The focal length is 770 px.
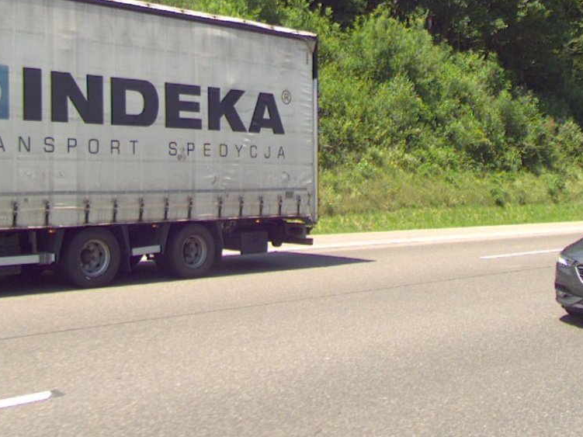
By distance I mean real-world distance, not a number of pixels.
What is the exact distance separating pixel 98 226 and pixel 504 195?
94.3 ft

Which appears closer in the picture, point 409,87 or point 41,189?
point 41,189

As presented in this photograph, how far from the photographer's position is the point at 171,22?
11411mm

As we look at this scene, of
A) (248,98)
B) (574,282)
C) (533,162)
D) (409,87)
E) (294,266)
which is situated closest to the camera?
(574,282)

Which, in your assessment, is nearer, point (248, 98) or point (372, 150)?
point (248, 98)

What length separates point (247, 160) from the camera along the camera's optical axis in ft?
41.4

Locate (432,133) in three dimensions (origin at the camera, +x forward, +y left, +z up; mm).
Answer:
(37920, -6756, 3944)

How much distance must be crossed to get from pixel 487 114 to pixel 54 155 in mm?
35373

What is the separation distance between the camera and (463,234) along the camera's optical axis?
75.5 ft

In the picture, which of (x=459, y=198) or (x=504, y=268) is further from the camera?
(x=459, y=198)

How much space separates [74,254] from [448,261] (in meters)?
7.54

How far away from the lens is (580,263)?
8.76 metres

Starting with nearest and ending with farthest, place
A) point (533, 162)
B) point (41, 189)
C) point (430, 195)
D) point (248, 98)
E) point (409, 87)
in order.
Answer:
point (41, 189) < point (248, 98) < point (430, 195) < point (409, 87) < point (533, 162)

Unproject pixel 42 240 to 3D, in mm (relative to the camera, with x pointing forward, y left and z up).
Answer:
(10310, 3422, -297)

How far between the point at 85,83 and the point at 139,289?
2829 millimetres

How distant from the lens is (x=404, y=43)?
38524 millimetres

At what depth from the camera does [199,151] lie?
1187cm

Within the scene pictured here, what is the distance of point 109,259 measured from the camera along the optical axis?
36.5 ft

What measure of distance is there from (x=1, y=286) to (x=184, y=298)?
2727 millimetres

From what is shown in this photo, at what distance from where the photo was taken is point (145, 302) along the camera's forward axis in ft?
30.6

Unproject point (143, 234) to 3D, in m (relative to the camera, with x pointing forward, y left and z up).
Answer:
(12.91, 2.53, -0.27)

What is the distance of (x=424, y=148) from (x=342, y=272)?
79.9 feet

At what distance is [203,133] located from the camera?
39.1ft
